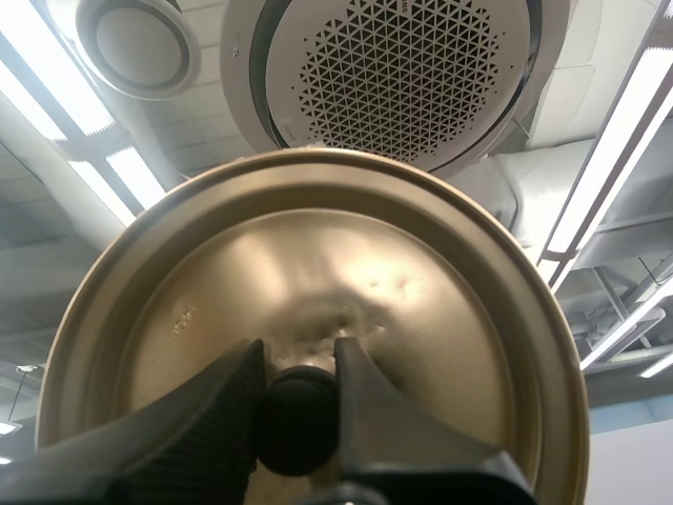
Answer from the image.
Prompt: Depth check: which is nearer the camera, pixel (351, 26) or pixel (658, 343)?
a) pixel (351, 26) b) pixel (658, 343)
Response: a

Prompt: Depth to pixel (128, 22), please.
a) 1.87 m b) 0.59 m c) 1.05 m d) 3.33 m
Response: c

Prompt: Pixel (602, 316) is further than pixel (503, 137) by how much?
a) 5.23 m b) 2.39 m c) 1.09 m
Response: b

